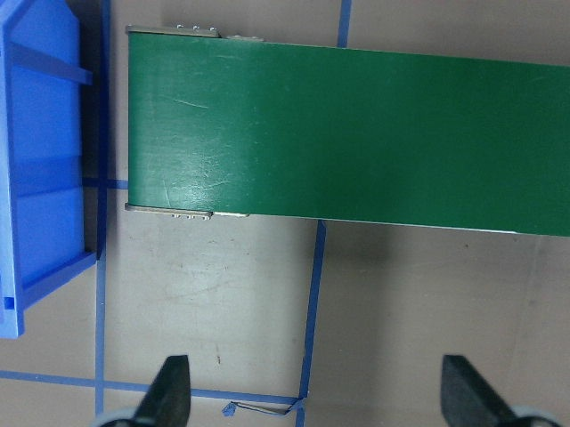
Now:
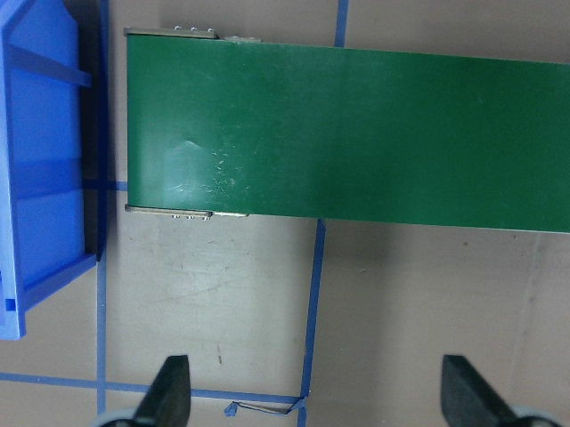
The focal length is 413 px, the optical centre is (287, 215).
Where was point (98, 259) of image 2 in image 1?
[97, 257]
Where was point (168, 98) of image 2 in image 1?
[170, 97]
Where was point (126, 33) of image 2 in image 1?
[127, 31]
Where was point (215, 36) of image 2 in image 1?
[218, 35]
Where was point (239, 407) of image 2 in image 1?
[237, 407]
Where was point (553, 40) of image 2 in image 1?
[556, 43]
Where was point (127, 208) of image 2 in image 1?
[128, 207]
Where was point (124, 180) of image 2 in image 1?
[124, 178]
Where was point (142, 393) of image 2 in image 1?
[141, 393]
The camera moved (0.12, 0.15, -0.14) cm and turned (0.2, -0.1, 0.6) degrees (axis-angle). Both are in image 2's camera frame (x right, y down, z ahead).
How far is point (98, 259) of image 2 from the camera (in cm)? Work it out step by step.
Match in image 1: (97, 257)
Lens distortion: small
Corrected for the turn = (97, 257) rotated by (-0.2, 0.1, -0.6) degrees = (98, 260)
Disparity in y = 260 − 259 = 1 px, too small to triangulate
Estimated depth ≈ 45.9 cm
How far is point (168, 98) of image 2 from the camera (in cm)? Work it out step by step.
Match in image 1: (170, 97)
Lens distortion: small
Corrected for the turn = (170, 97) rotated by (-0.2, 0.1, -0.6) degrees = (170, 100)
Disparity in x = 170 − 168 = 2 px, too small to triangulate
Estimated depth ≈ 36.2 cm
